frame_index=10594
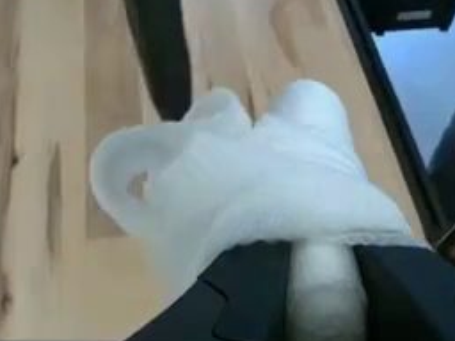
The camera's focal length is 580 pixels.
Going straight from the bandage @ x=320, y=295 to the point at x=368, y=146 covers 15 inches.
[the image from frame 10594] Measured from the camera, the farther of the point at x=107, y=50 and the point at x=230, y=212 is the point at x=107, y=50.
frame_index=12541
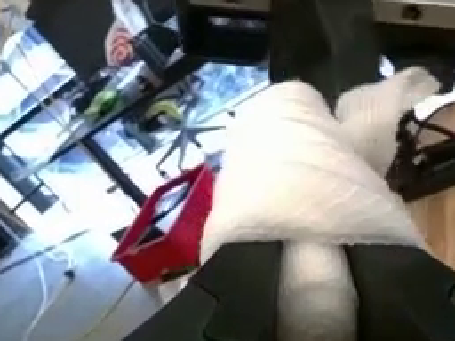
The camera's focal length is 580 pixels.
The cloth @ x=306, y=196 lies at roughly 4 inches from the camera.
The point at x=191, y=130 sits 146 inches from the camera.
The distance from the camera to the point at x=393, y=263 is 3 inches.
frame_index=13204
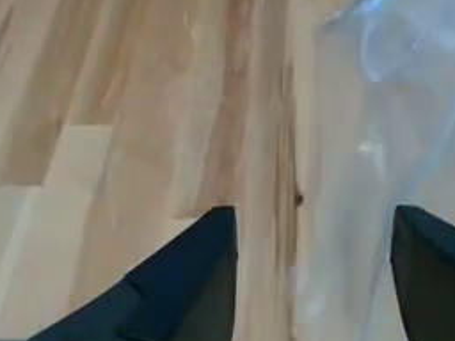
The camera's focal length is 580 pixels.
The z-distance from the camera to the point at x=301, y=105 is 16 inches.
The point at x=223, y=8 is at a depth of 19 inches.
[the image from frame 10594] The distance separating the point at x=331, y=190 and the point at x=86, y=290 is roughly 12 inches.
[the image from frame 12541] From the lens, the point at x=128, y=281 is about 118 inches away.
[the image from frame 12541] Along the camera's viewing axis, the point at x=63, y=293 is 138 inches out.
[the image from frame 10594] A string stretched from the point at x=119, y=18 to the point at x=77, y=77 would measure 3 inches.
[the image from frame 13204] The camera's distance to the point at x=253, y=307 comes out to 13 inches.
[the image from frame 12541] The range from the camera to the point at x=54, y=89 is 162 inches.
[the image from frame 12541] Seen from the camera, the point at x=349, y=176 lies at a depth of 4 inches.
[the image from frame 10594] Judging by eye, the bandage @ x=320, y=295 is 3 inches from the camera.
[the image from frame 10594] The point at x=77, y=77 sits 18 inches from the camera.
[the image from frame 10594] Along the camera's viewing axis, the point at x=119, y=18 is 20 inches out.
